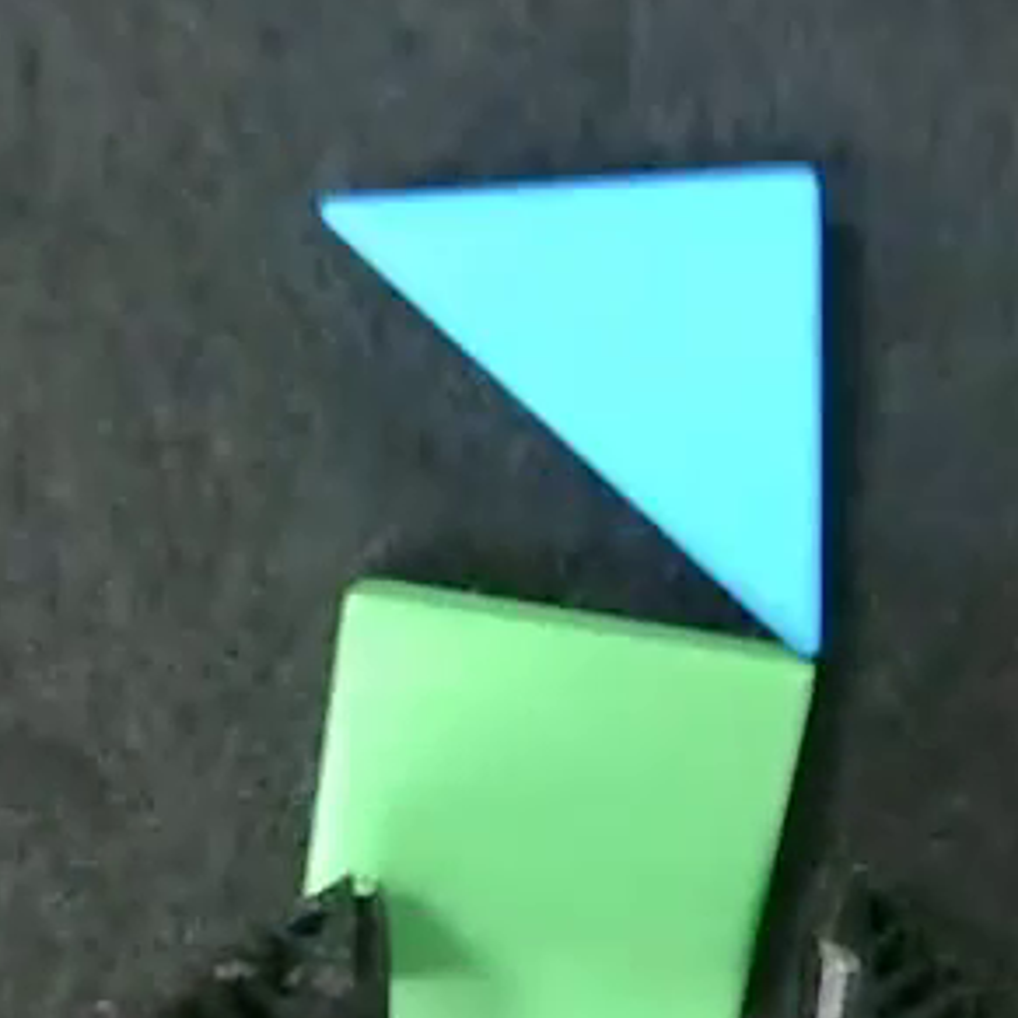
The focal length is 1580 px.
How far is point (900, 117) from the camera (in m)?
0.115
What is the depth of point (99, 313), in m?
0.120
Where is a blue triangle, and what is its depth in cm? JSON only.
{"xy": [645, 309], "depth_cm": 11.1}
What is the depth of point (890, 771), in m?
0.128
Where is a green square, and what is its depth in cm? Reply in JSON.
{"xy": [554, 781], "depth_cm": 12.0}
